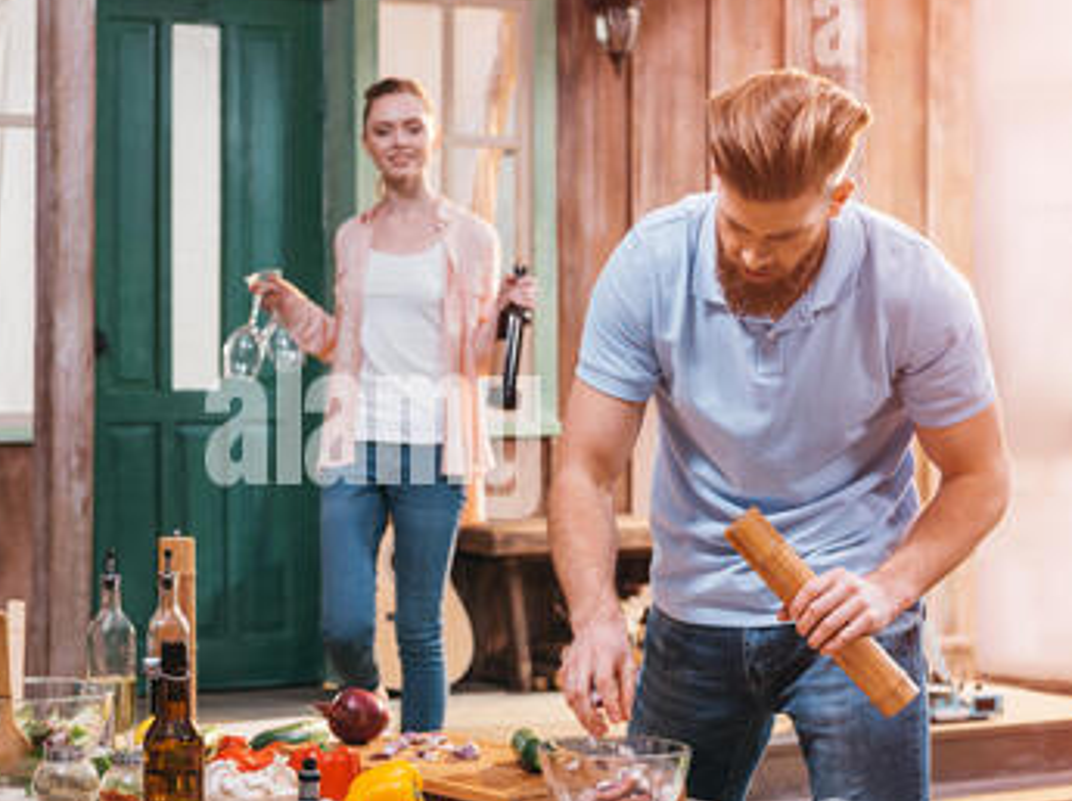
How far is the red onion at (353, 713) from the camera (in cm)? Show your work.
Endpoints: (330, 732), (385, 697)
True size ~ 8.8 cm
Size in pixels = sqrt((385 - 330)**2 + (732 - 697)**2) = 65 px
Focal length ~ 2130 px
Distance from the camera = focal length * true size / size in pixels = 2130 * 8.8 / 65 = 288.4 cm
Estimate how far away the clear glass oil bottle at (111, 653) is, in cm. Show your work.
Endpoints: (115, 553), (115, 734)
True size ~ 25.4 cm
Size in pixels = 734 - 553 = 181 px
Distance from the camera = focal length * true size / size in pixels = 2130 * 25.4 / 181 = 298.9 cm
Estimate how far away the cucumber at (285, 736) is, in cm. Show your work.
Endpoints: (249, 737), (330, 734)
True size ~ 11.0 cm
Size in pixels = sqrt((330 - 249)**2 + (737 - 734)**2) = 81 px
Distance from the camera = focal length * true size / size in pixels = 2130 * 11.0 / 81 = 289.3 cm
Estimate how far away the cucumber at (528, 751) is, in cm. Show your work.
Endpoints: (526, 728), (526, 773)
True size ~ 5.4 cm
Size in pixels = 773 - 728 = 45 px
Distance from the camera = focal length * true size / size in pixels = 2130 * 5.4 / 45 = 255.6 cm
